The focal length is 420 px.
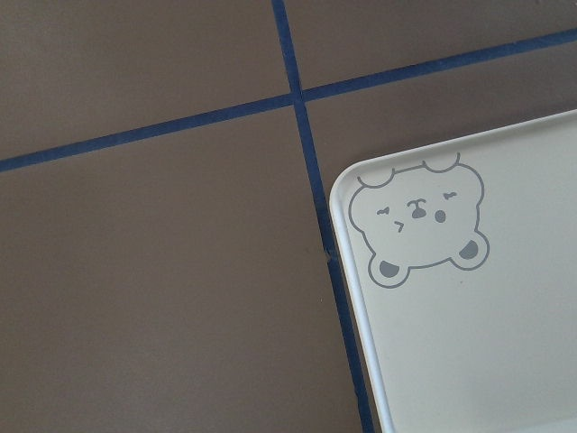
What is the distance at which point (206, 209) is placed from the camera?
0.361 meters

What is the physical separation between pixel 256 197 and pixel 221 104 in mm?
83

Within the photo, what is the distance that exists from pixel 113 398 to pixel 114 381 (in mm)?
16

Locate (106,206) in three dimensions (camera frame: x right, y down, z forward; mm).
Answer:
(-158, -11, 364)

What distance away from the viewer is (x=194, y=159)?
35.8 cm

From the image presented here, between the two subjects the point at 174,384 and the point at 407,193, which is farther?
the point at 174,384

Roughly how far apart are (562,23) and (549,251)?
187mm

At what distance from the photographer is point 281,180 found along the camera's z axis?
356 mm

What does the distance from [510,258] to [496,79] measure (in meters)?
0.148

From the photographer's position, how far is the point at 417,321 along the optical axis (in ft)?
1.170

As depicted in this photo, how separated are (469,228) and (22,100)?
1.297ft

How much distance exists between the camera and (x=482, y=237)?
0.350 meters

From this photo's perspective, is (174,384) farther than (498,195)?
Yes

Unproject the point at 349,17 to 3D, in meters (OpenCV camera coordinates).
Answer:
(0.050, -0.165, 0.344)

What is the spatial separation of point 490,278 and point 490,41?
0.639ft

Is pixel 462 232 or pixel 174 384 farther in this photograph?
pixel 174 384

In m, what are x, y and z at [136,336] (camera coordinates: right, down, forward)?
(-0.135, 0.104, 0.371)

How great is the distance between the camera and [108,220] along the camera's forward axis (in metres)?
0.365

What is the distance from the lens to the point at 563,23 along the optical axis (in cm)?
33.8

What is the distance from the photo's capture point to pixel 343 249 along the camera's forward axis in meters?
0.349

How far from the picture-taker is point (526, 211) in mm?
348
